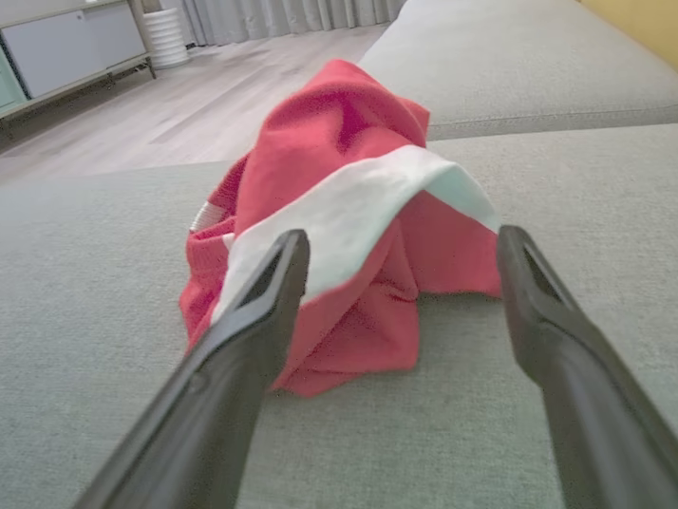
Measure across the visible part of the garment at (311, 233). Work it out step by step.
True span ≈ 11.4 cm
Opposite edges: (246, 154), (416, 360)
Apparent span = √((416 − 246)² + (360 − 154)²) = 267 px
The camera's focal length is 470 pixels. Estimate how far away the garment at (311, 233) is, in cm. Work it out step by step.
Depth = focal length × true span / apparent span = 470 × 11.4 / 267 = 20.1 cm
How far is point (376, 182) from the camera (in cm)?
16.7
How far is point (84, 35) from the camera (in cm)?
240.5
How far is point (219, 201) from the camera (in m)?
0.28
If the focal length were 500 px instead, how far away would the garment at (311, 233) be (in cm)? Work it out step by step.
Depth = focal length × true span / apparent span = 500 × 11.4 / 267 = 21.3 cm
